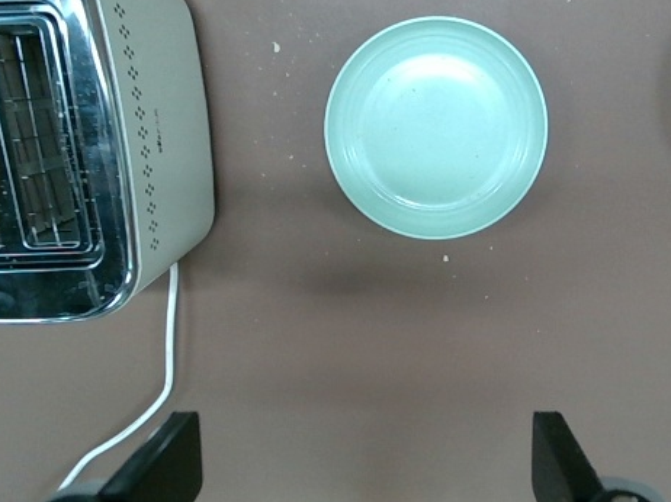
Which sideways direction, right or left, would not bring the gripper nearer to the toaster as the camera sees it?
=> Right
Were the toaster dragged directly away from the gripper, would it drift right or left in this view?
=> Left
